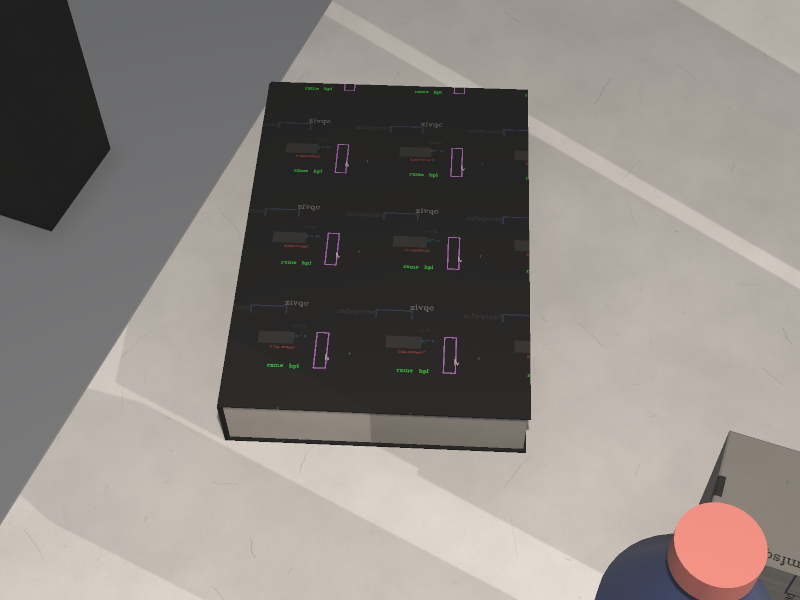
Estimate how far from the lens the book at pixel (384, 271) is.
681 millimetres
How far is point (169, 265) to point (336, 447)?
160 millimetres
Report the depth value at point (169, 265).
729 millimetres
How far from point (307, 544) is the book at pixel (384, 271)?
155 millimetres
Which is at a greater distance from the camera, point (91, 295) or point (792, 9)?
Point (91, 295)
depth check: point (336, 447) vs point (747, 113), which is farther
Point (747, 113)
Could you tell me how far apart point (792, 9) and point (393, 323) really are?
399 millimetres
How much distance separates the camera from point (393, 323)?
660 millimetres
